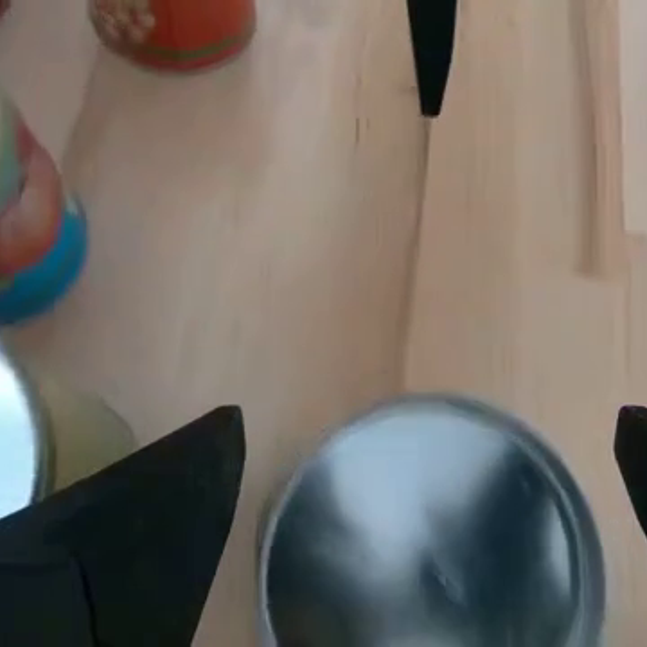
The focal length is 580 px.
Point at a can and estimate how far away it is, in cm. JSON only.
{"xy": [175, 35], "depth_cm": 22.0}
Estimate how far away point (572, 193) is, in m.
0.264
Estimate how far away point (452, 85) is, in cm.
26.8
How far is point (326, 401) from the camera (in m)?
0.215
